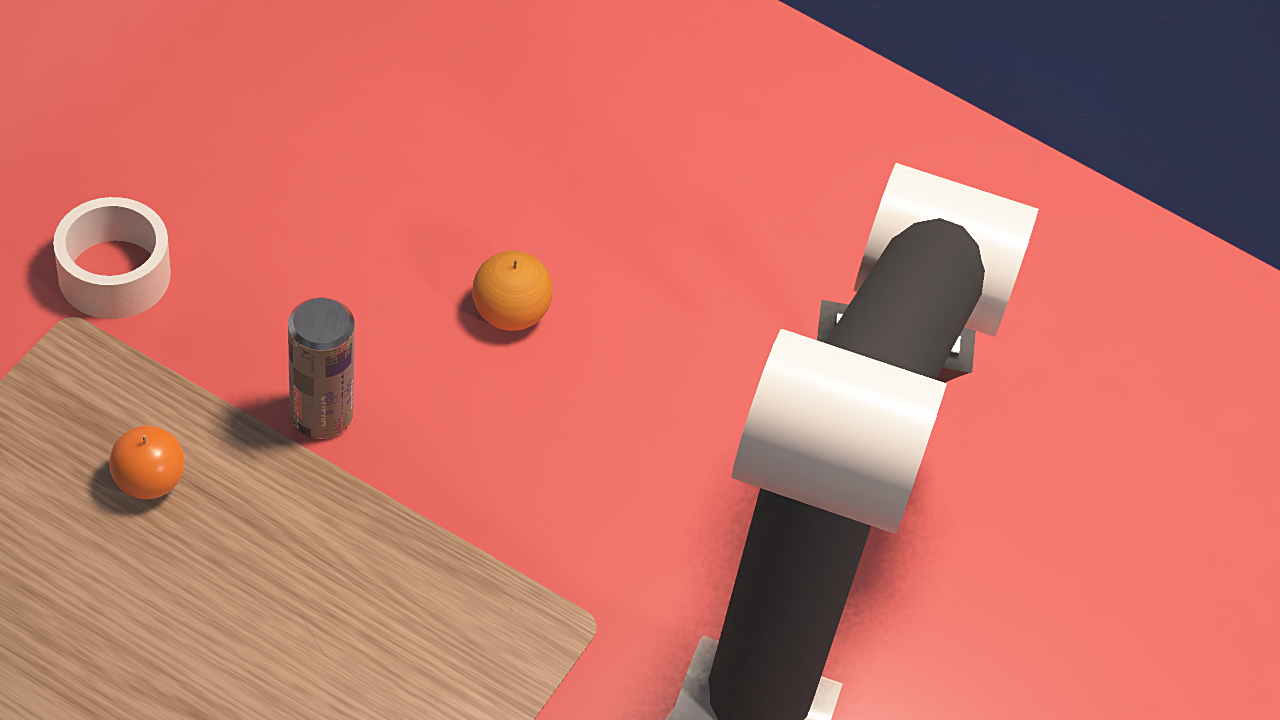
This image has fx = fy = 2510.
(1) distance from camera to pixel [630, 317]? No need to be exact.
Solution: 2.2 m.
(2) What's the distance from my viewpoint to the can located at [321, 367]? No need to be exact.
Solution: 2.0 m.
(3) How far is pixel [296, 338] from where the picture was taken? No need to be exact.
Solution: 2.0 m.
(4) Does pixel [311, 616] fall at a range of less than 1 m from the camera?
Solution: No.
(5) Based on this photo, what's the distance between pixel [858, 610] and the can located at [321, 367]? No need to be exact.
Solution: 0.5 m.
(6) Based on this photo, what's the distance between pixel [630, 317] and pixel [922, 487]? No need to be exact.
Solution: 0.3 m.
